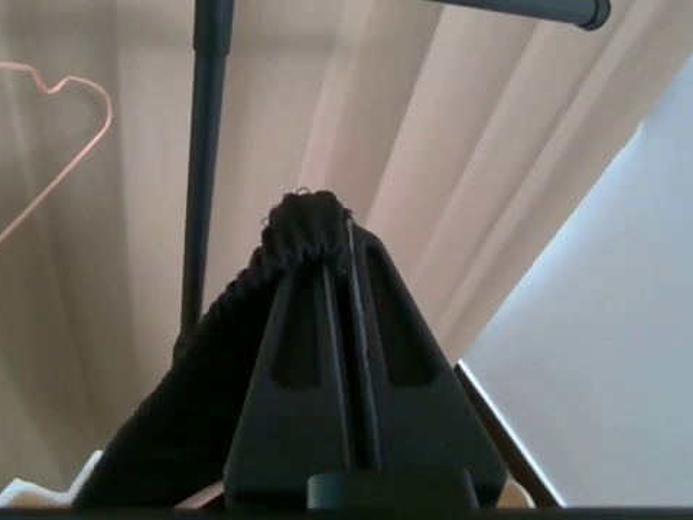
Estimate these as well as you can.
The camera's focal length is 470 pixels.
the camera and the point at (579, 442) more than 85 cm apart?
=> Yes
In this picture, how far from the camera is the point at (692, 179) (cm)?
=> 92.6 cm
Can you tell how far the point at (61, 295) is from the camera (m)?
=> 0.659 m
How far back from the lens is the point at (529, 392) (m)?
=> 1.339 m
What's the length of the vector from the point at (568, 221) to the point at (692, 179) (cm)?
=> 27.1 cm
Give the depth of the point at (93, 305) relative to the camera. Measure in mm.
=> 706 mm
